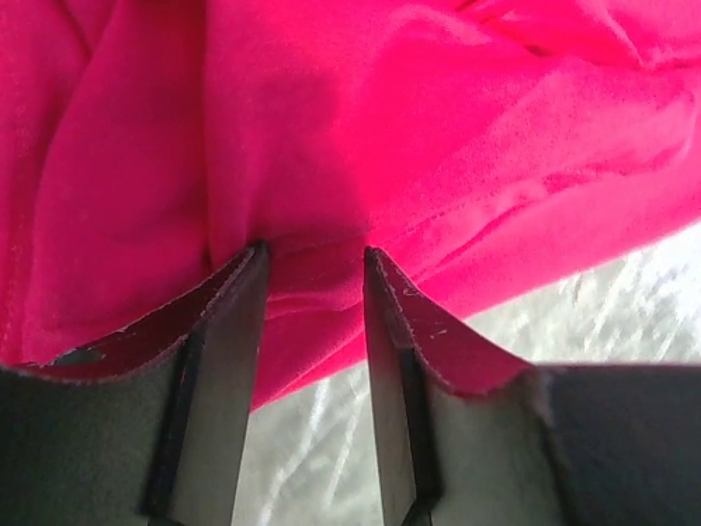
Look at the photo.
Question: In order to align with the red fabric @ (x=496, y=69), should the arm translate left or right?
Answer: Right, judging by the image.

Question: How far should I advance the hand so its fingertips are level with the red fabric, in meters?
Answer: Looks like 0.046 m.

